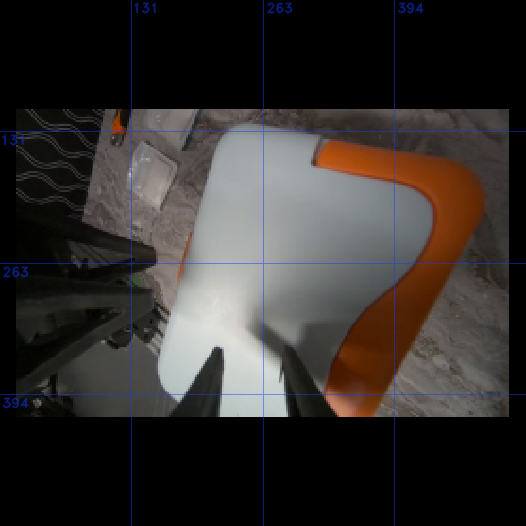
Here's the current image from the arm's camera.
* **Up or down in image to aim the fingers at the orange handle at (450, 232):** Up.
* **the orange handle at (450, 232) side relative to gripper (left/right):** Right.
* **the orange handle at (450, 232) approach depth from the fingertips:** 1.3 cm.
